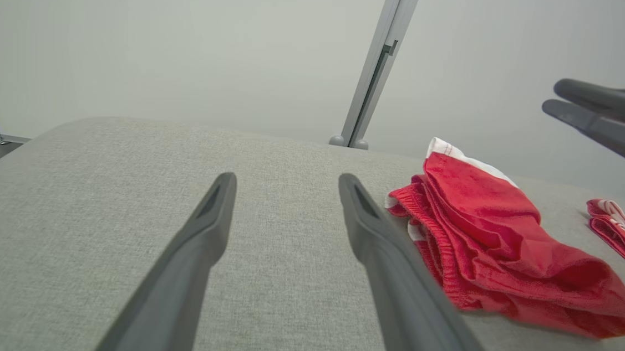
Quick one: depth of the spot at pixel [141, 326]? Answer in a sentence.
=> The spot at pixel [141, 326] is at a depth of 2.1 inches.
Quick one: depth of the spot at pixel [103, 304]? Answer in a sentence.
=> The spot at pixel [103, 304] is at a depth of 6.7 inches.
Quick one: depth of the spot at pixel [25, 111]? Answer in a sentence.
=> The spot at pixel [25, 111] is at a depth of 26.3 inches.
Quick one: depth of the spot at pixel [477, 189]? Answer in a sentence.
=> The spot at pixel [477, 189] is at a depth of 10.2 inches.
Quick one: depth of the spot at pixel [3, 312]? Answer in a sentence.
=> The spot at pixel [3, 312] is at a depth of 5.9 inches.
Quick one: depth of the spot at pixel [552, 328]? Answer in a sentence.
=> The spot at pixel [552, 328] is at a depth of 9.0 inches.
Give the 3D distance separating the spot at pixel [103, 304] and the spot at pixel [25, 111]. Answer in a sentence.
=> The direct distance between the spot at pixel [103, 304] and the spot at pixel [25, 111] works out to 33.9 inches.
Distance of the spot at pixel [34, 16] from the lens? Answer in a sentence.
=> The image puts the spot at pixel [34, 16] at a depth of 21.2 inches.
